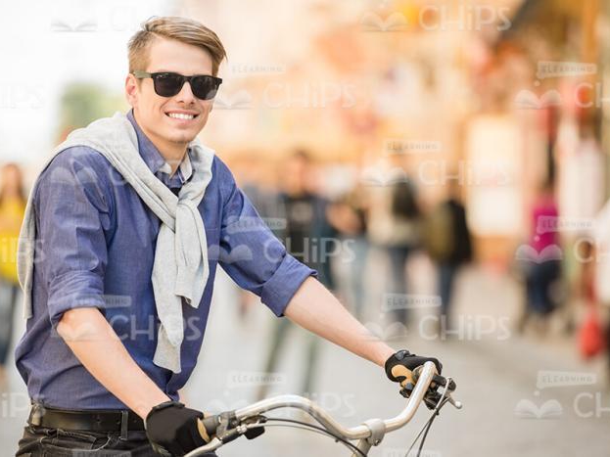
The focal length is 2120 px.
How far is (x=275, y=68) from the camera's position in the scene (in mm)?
10968

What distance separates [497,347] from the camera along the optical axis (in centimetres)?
1841

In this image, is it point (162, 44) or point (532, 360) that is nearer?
point (162, 44)

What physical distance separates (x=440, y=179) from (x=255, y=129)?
3916mm

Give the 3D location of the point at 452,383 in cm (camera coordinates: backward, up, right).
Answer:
(-438, -32, 31)

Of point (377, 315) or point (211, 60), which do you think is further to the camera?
point (377, 315)

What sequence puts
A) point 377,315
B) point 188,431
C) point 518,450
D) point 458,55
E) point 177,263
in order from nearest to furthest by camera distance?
1. point 188,431
2. point 177,263
3. point 518,450
4. point 377,315
5. point 458,55

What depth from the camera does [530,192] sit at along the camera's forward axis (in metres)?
32.1

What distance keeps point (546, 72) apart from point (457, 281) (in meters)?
5.64

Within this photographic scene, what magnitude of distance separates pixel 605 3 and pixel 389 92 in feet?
39.2

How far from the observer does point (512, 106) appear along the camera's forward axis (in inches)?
1281

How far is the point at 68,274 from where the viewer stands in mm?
4094

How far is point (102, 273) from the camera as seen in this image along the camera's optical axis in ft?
13.8

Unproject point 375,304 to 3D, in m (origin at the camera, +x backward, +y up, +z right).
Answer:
(-23.21, -0.84, 0.77)

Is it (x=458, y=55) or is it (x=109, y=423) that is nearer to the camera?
(x=109, y=423)

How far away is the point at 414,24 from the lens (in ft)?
68.7

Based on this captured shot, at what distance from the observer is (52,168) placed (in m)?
4.23

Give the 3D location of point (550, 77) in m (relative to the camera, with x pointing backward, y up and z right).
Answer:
(-19.14, 1.36, 2.22)

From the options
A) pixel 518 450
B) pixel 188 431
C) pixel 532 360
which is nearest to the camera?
pixel 188 431

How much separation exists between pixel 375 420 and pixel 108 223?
721 millimetres

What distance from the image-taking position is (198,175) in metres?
4.65

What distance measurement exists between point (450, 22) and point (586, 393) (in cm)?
647

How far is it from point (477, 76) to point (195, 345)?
28.9 meters
